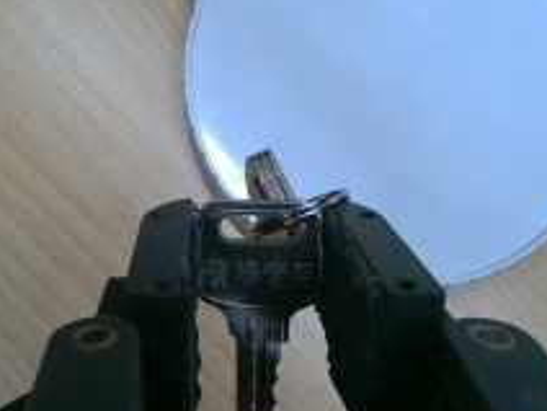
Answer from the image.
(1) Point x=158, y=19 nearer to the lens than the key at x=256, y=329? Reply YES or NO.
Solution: NO
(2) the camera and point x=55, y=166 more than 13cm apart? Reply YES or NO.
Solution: YES
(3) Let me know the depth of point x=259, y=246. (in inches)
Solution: approximately 4.0in
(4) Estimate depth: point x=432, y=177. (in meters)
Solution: approximately 0.226m
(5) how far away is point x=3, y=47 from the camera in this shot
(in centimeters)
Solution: approximately 22.5cm
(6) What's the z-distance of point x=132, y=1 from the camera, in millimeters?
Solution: approximately 236mm
